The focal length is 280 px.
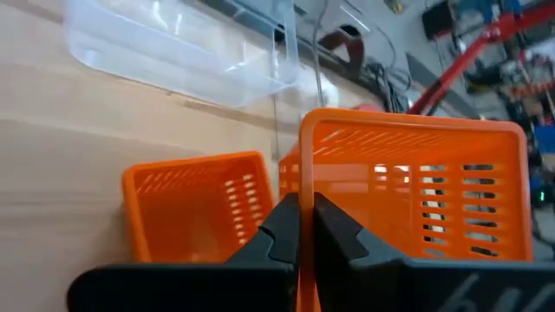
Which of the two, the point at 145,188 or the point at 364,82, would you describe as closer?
the point at 145,188

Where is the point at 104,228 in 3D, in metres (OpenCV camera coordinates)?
(-0.132, 0.053, 0.210)

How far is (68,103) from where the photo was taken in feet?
0.70

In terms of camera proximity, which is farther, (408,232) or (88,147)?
(88,147)

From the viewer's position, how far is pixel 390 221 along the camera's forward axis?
0.17 meters

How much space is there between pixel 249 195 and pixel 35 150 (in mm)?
161

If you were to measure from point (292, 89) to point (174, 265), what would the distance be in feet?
1.31

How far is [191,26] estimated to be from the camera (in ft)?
1.02

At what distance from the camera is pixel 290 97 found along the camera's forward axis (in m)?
0.41

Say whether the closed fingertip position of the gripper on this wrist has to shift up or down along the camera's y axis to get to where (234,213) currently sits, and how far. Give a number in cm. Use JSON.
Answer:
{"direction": "down", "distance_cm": 3.5}

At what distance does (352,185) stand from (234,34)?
276 millimetres

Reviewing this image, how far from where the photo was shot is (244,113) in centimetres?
33.9

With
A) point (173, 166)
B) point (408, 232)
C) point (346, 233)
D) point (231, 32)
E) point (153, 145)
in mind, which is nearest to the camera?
point (346, 233)

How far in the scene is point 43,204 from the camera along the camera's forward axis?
18.9 cm

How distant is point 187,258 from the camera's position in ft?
0.81

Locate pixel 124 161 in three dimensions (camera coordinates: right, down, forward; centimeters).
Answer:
(-12.8, 0.3, 23.1)

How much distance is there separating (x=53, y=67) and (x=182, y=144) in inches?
4.48

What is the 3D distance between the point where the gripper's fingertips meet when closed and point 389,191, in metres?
0.08

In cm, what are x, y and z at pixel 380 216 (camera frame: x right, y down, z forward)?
(6.0, 3.5, 16.8)

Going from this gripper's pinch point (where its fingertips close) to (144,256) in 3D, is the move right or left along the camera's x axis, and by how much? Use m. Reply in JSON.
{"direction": "left", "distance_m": 0.094}

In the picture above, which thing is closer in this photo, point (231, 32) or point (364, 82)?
point (231, 32)

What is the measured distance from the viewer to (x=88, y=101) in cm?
22.4

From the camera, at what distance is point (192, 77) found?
298 mm

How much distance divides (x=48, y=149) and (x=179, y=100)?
0.12 m

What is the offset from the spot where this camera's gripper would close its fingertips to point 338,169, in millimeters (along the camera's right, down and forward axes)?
(26, -12, 60)

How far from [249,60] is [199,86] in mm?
94

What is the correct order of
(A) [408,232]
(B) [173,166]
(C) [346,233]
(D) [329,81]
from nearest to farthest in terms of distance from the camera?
1. (C) [346,233]
2. (A) [408,232]
3. (B) [173,166]
4. (D) [329,81]
